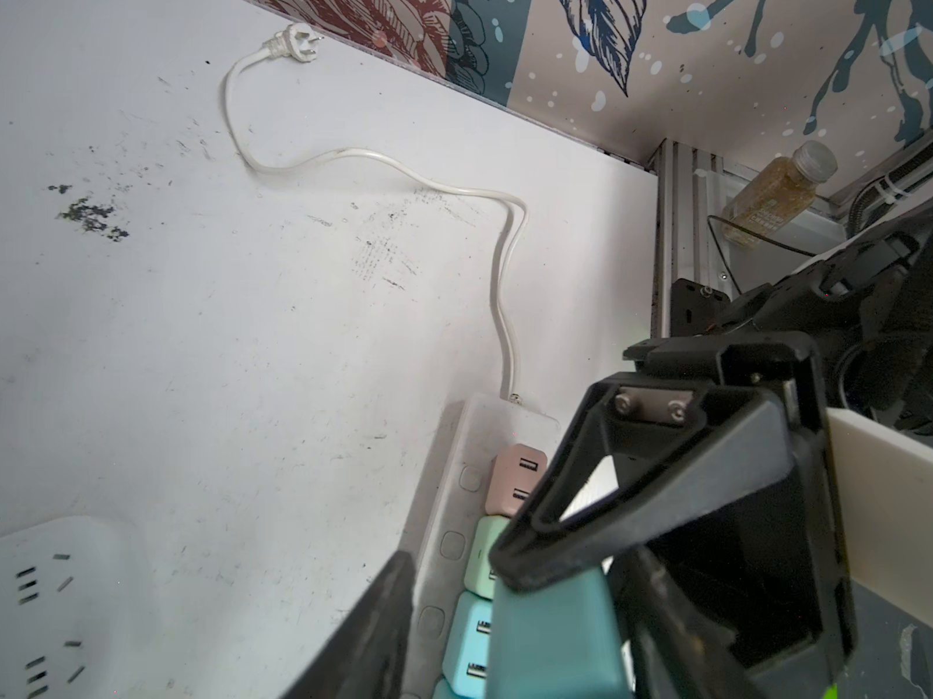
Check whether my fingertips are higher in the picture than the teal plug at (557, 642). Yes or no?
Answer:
yes
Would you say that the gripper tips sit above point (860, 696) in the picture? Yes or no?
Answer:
yes
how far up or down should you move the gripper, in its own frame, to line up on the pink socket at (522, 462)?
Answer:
0.09 m down
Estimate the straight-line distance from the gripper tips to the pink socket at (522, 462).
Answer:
about 0.16 m
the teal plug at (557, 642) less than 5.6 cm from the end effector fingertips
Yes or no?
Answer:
yes
